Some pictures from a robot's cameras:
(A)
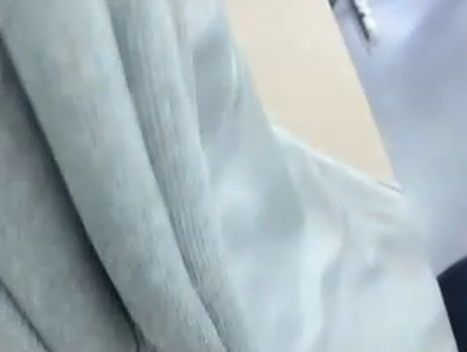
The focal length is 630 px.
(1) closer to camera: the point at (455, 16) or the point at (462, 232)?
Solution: point at (462, 232)
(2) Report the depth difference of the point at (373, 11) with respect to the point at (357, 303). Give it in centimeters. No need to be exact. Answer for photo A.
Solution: 205
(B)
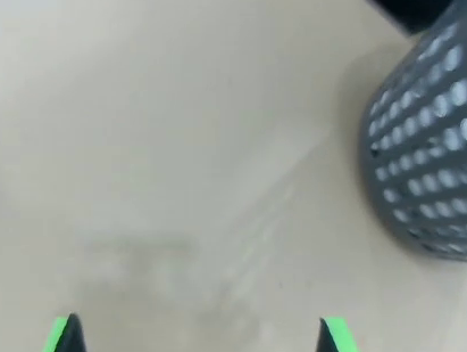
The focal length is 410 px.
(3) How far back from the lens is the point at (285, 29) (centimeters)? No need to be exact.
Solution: 39
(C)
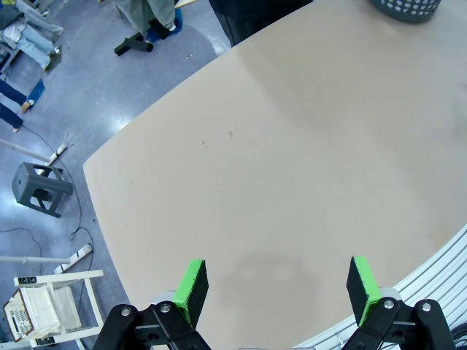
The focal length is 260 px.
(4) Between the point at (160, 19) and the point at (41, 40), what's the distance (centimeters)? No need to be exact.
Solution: 167
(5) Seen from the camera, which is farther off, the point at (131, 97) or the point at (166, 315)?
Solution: point at (131, 97)
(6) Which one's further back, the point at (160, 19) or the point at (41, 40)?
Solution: point at (41, 40)
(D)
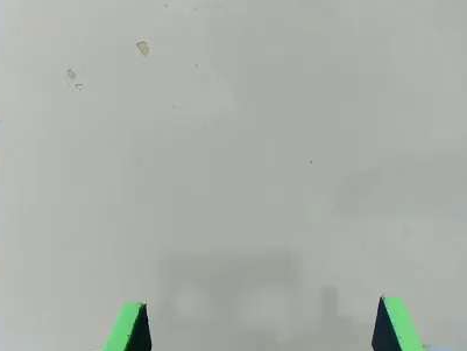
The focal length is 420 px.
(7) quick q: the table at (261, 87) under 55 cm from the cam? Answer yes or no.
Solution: yes
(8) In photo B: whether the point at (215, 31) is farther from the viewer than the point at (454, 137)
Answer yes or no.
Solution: yes
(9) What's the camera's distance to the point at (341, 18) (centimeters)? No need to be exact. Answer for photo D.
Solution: 26
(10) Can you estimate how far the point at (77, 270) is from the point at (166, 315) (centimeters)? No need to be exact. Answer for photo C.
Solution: 201
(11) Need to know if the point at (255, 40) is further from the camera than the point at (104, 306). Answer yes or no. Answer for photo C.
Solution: no
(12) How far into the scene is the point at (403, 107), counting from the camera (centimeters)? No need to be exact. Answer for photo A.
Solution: 227
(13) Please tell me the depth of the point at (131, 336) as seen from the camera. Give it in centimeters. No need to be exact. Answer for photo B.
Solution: 30
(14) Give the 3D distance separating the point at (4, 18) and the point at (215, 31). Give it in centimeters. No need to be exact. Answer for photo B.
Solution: 20
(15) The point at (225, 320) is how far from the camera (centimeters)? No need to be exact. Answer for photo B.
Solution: 32
